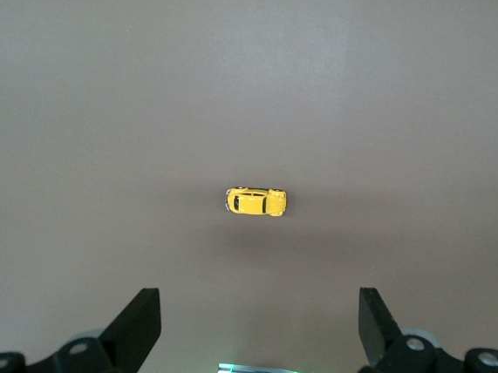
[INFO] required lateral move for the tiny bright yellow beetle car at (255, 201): left
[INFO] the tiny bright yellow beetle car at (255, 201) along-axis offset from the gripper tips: 426 mm
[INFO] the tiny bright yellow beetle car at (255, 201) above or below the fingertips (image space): above
